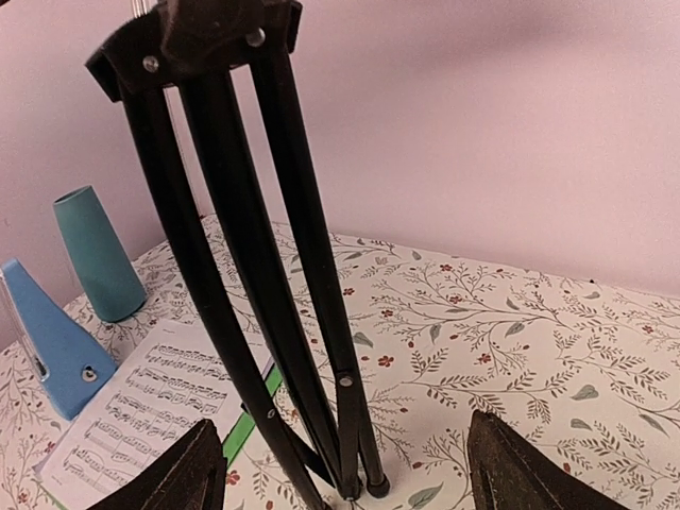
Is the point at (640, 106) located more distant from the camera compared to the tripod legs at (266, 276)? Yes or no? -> yes
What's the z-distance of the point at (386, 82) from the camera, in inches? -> ~18.6 in
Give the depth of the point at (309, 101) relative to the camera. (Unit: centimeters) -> ~56.0 cm
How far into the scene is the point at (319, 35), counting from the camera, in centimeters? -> ~48.6 cm
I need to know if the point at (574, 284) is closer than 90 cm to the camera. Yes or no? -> yes
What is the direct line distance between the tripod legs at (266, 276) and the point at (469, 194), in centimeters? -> ~43.4 cm
